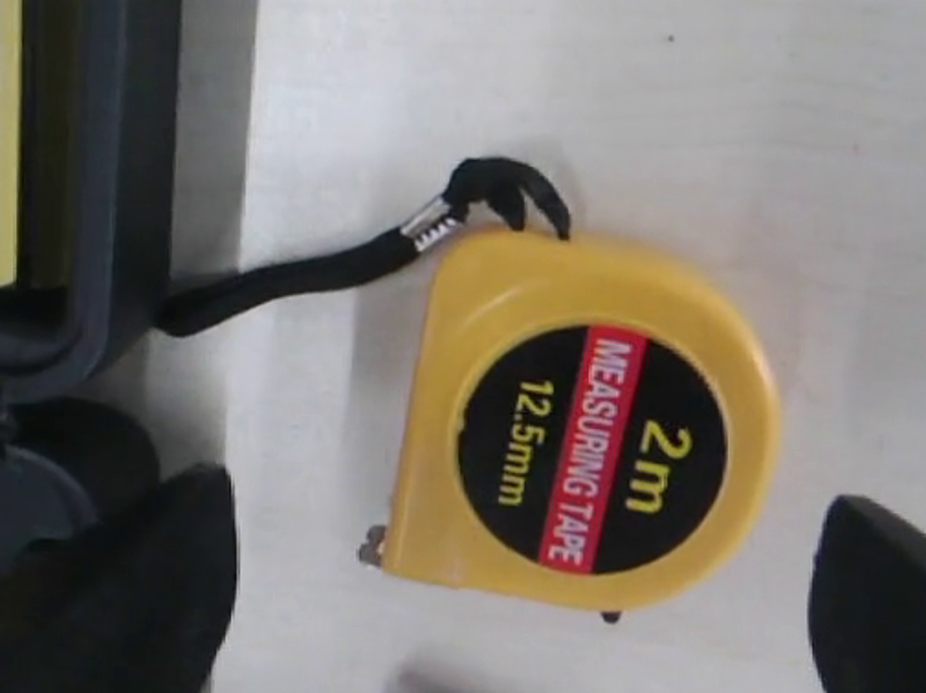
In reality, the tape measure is 2.2in wide.
